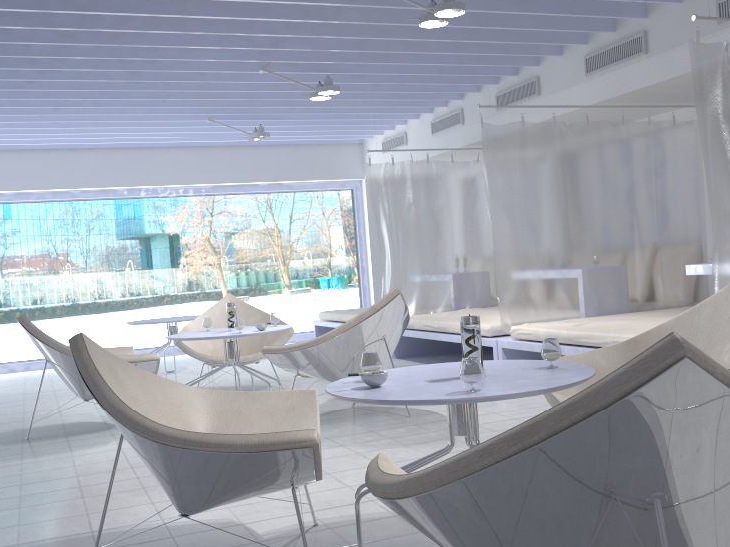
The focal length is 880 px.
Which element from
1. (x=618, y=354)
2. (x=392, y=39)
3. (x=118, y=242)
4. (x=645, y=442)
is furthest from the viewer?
(x=118, y=242)

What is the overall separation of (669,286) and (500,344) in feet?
5.24

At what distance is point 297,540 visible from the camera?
9.66 feet

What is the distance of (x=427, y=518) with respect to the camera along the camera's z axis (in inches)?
62.9

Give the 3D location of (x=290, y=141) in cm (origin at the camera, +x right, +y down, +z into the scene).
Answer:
(-91, -162, 1097)

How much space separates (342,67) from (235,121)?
8.10ft

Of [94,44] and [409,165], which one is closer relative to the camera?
[94,44]

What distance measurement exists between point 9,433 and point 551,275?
12.6 ft

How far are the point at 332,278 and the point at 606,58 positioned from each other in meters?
7.12

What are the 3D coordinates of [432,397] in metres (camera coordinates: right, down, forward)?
(0.18, 0.33, 2.36)

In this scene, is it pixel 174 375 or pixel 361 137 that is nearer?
pixel 174 375

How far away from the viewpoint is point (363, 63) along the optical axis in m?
6.85

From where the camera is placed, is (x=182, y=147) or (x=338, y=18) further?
(x=182, y=147)

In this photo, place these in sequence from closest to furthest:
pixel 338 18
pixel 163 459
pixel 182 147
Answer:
pixel 163 459, pixel 338 18, pixel 182 147

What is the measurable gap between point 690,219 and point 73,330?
811 cm

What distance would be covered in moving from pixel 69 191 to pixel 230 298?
13.1 feet

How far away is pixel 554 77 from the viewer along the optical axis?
7172mm

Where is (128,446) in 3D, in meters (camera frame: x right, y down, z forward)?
(-1.30, 0.95, 4.89)

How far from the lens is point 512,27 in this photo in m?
6.09

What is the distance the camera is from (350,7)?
5.67 metres

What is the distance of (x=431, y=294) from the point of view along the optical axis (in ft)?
28.2

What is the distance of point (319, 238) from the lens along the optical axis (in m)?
13.0

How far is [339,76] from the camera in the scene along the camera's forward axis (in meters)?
7.49
